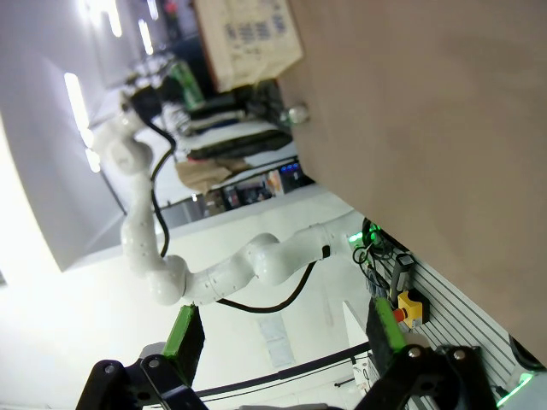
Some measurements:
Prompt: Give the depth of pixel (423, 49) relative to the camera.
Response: around 262 mm

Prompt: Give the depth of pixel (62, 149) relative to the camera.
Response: around 1918 mm

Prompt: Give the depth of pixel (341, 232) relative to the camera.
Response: around 882 mm

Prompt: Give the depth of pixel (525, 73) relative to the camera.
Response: around 155 mm

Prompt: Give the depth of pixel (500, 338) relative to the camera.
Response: around 427 mm

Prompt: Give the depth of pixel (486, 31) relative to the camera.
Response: around 174 mm

